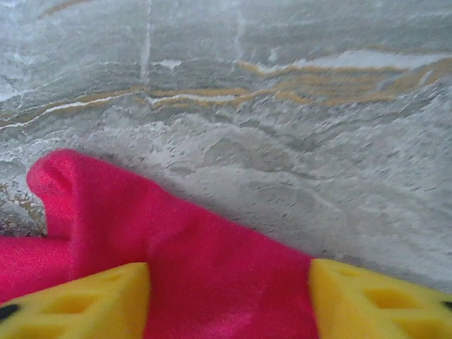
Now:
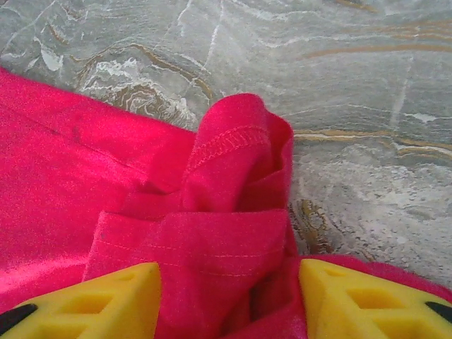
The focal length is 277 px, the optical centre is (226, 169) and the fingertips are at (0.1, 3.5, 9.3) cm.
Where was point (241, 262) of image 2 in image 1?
out of view
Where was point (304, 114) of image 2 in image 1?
[58, 82]
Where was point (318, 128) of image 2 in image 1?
[75, 96]
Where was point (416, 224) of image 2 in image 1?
[180, 181]
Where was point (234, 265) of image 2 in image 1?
out of view
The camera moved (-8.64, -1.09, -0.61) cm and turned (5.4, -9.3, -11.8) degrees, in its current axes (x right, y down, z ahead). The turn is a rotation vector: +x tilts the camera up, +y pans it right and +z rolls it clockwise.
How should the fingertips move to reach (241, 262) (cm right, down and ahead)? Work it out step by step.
Match in image 1: out of view, so can't triangulate
Depth by eye ≈ 10.5 cm
Right of the camera = (x - centre x) × depth / focal length = (241 - 226) × 10.5 / 277 = 0.6 cm
Down from the camera = (y - centre y) × depth / focal length = (262 - 169) × 10.5 / 277 = 3.5 cm
From the fingertips = (right, down, depth) - fingertips = (0.6, 3.5, 10.5) - (0.1, 3.5, 9.3) = (0.5, 0.0, 1.2) cm
Between the fingers? maybe
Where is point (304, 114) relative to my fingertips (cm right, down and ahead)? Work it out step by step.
Match in image 1: (58, 82)
Lens distortion: small
With the camera's turn undone = (58, 82) rotated by (-5.4, 9.3, 11.8) degrees = (134, 90)
Shift in x = 134 - 304 = -170 px
Pixels from centre = 134 - 226 = -92 px
Depth = (focal length × move right - pixels from centre × move ahead) / shift = (277 × (-8.64) - (-92) × (-0.61)) / (-170) = (-2393.28 - 56.12) / (-170) = -2449.4 / (-170) = 14.4 cm
Right of the camera = (x - centre x) × depth / focal length = (304 - 226) × 14.4 / 277 = 4.1 cm
Down from the camera = (y - centre y) × depth / focal length = (114 - 169) × 14.4 / 277 = -2.9 cm
From the fingertips = (right, down, depth) - fingertips = (4.1, -2.9, 14.4) - (0.1, 3.5, 9.3) = (4.0, -6.4, 5.1) cm
Between the fingers? no
